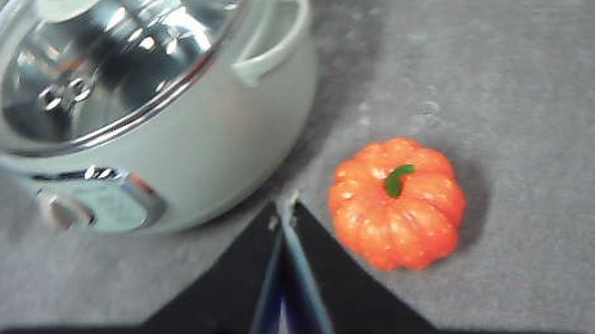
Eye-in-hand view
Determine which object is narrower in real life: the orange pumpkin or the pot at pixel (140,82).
the orange pumpkin

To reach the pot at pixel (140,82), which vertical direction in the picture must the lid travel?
down

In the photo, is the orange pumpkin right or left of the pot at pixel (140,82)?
right

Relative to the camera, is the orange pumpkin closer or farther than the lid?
closer

